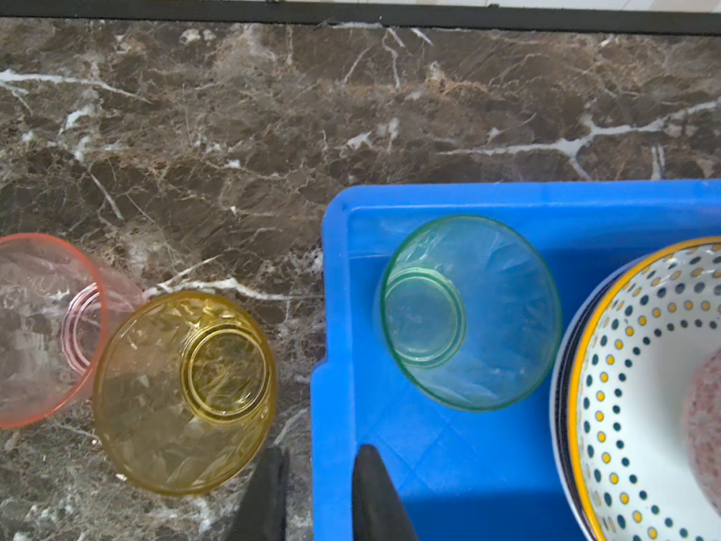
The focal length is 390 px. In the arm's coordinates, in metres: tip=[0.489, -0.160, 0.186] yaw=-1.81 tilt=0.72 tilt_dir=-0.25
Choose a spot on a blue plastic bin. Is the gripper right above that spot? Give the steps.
Blue plastic bin: pixel (470, 465)
Going straight down, the gripper lands at: (312, 424)
Offset right in the image ≈ 0.102 m
Offset up in the image ≈ -0.038 m
Image right, in the arm's axes = (cos(yaw), sin(yaw)) = (cos(-1.81), sin(-1.81)) = (-0.237, -0.972)
Image up, in the arm's axes = (-sin(yaw), cos(yaw)) = (0.972, -0.237)
Move = offset right × image right + offset up × image up = 0.102 × (-0.237, -0.972) + (-0.038) × (0.972, -0.237) = (-0.061, -0.090) m
Target = tip + move = (0.489, -0.160) + (-0.061, -0.090) = (0.428, -0.250) m
Distance to move = √((-0.061)² + (-0.090)²) = 0.109 m
Lined up (within 0.02 m)? 0.109 ≥ 0.02, so no
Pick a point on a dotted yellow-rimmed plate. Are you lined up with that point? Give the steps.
Dotted yellow-rimmed plate: pixel (712, 288)
Going straight down, the gripper lands at: (312, 424)
Offset right in the image ≈ 0.245 m
Offset up in the image ≈ 0.062 m
Image right, in the arm's axes = (cos(yaw), sin(yaw)) = (cos(-1.81), sin(-1.81)) = (-0.237, -0.972)
Image up, in the arm's axes = (-sin(yaw), cos(yaw)) = (0.972, -0.237)
Move = offset right × image right + offset up × image up = 0.245 × (-0.237, -0.972) + 0.062 × (0.972, -0.237) = (0.002, -0.253) m
Target = tip + move = (0.489, -0.160) + (0.002, -0.253) = (0.491, -0.413) m
Distance to move = √(0.002² + (-0.253)²) = 0.253 m
Lined up (within 0.02 m)? 0.253 ≥ 0.02, so no
